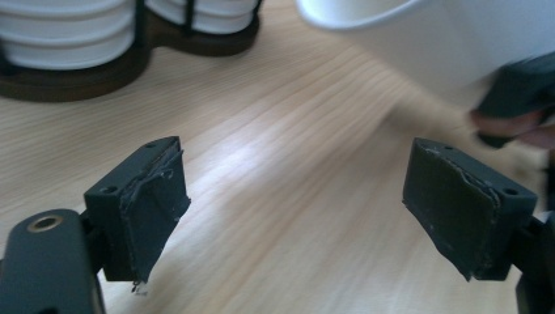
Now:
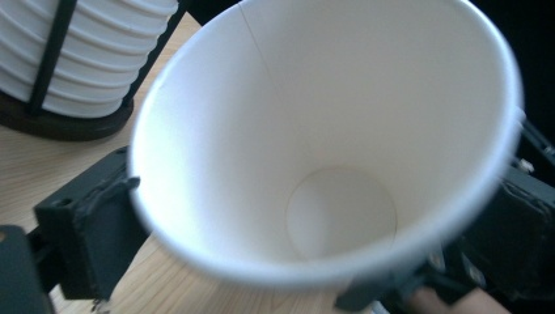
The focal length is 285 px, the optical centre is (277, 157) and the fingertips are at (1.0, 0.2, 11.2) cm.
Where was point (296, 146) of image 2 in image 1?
out of view
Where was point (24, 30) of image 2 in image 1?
out of view
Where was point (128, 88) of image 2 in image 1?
[256, 0]
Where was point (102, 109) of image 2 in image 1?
[238, 22]
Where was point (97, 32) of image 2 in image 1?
out of view
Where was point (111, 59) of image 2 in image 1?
out of view
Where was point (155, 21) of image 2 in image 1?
out of view
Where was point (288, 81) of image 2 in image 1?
out of view
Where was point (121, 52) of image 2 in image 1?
out of view
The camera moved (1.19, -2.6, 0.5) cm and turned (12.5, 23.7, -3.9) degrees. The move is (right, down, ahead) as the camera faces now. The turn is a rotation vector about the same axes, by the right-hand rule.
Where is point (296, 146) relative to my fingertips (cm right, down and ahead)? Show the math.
In image 1: out of view, so can't triangulate
Depth: about 11.7 cm
Right of the camera = (x - centre x) * depth / focal length = (296 - 277) * 11.7 / 285 = 0.8 cm
Down from the camera = (y - centre y) * depth / focal length = (146 - 157) * 11.7 / 285 = -0.5 cm
Offset = (right, down, depth) - fingertips = (0.8, -0.5, 11.7) - (1.0, 0.2, 11.2) = (-0.2, -0.7, 0.5) cm
Is that point where the fingertips would close? maybe
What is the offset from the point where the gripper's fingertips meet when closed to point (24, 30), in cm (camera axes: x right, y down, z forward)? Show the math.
In image 1: out of view, so can't triangulate
Depth: about 14.4 cm
Right of the camera = (x - centre x) * depth / focal length = (24 - 277) * 14.4 / 285 = -12.8 cm
Down from the camera = (y - centre y) * depth / focal length = (30 - 157) * 14.4 / 285 = -6.4 cm
Offset = (right, down, depth) - fingertips = (-12.8, -6.4, 14.4) - (1.0, 0.2, 11.2) = (-13.8, -6.6, 3.2) cm
Is that point where the fingertips would close? no
